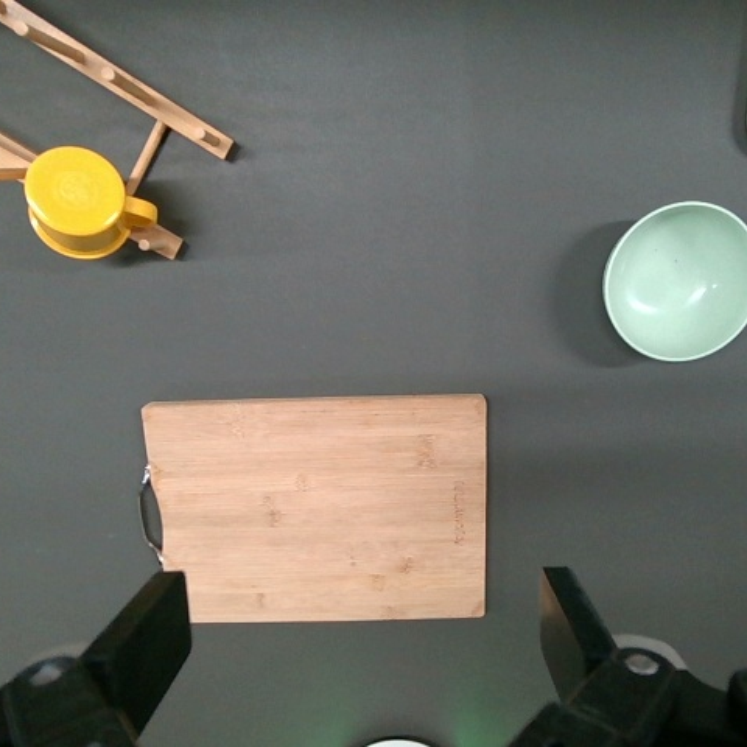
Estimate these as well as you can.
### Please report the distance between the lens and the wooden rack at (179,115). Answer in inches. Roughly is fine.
I'd estimate 20 in.

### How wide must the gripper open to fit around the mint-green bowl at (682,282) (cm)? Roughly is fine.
13 cm or so.

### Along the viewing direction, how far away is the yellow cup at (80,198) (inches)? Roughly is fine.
It's about 17 in away.

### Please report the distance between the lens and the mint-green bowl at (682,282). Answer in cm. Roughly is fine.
Depth: 54 cm.

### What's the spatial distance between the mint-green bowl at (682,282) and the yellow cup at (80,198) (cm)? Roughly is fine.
They're about 50 cm apart.

